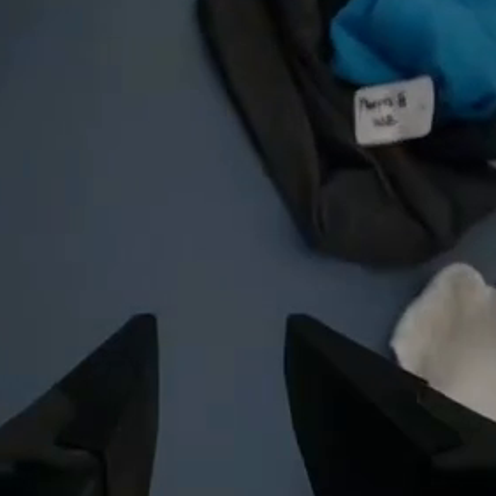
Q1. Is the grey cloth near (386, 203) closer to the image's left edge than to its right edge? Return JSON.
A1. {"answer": "no"}

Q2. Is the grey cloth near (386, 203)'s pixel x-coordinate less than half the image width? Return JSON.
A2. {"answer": "no"}

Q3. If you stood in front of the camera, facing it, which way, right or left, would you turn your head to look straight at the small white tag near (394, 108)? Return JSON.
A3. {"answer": "left"}

